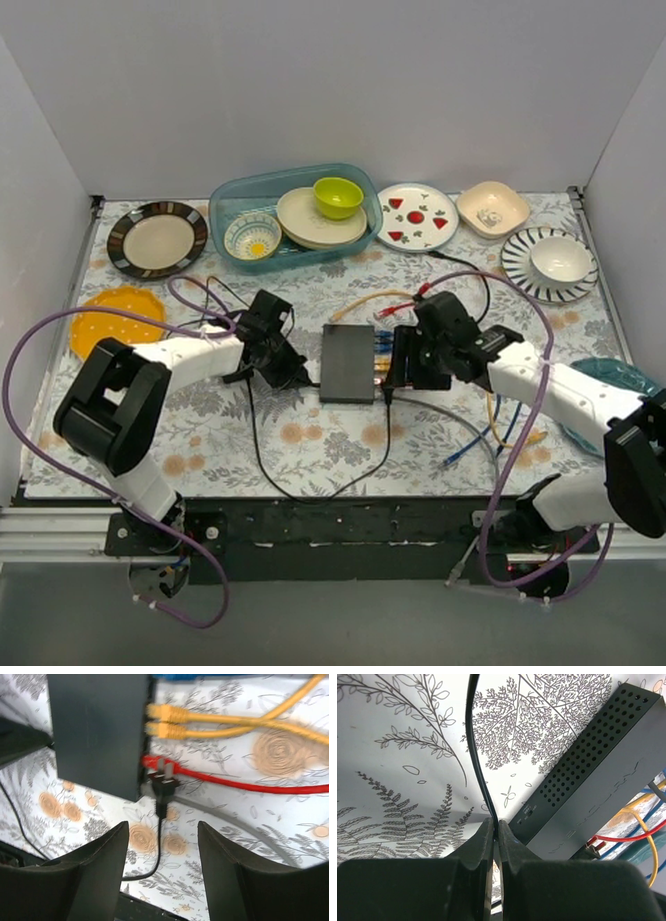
- Is the black plug located at x=163, y=785 less than 8 centimetres away from the gripper tips or not? (yes/no)
- Yes.
